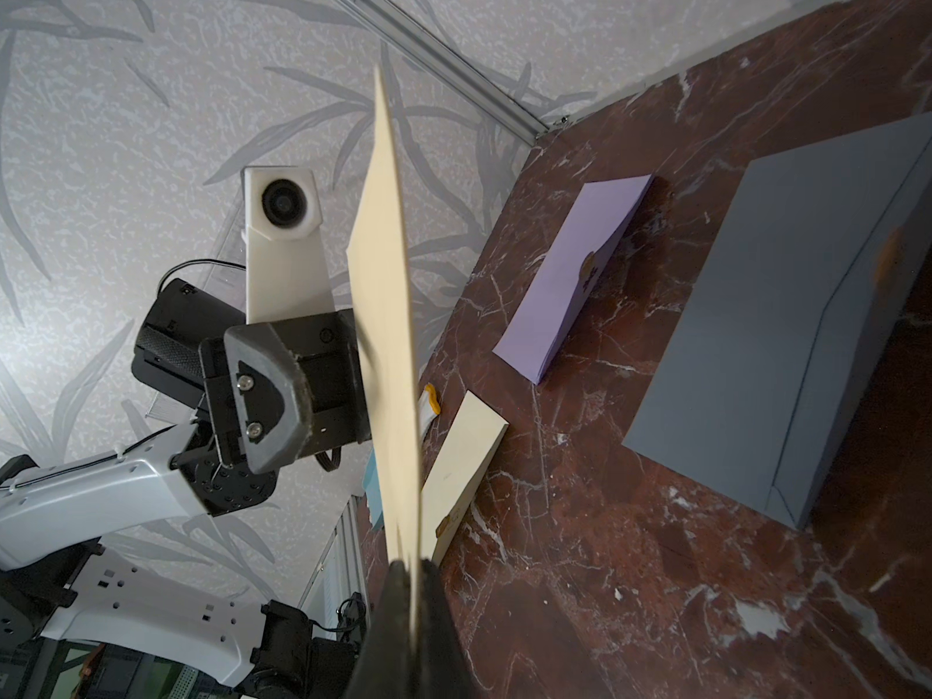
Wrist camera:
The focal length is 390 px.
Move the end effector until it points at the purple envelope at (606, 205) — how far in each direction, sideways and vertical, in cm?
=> 21.0 to the right, 3.1 up
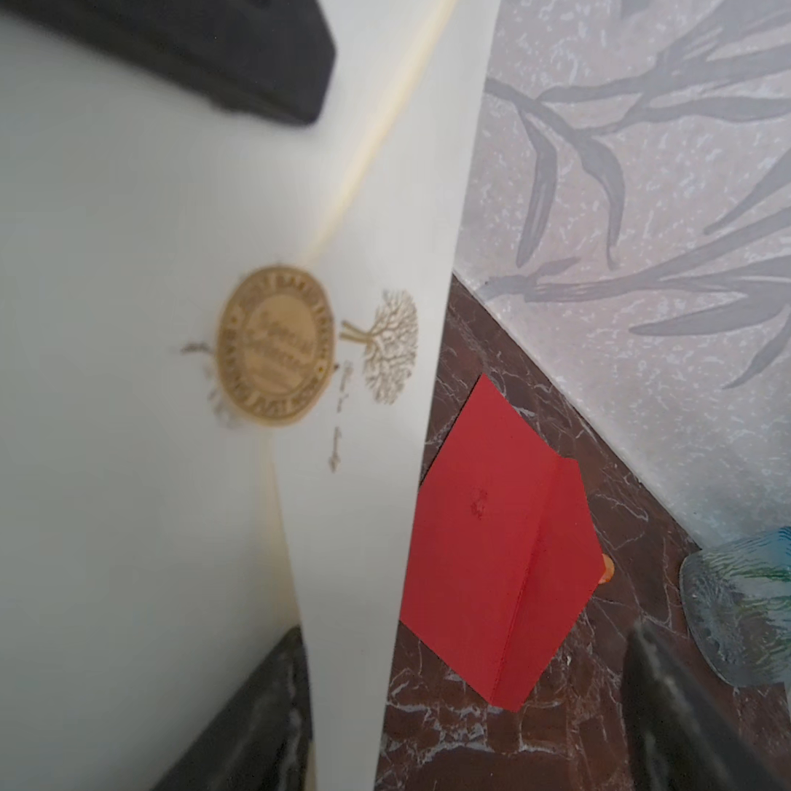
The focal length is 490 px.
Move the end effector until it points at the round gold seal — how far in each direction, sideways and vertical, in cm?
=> 3.3 to the left, 5.5 up
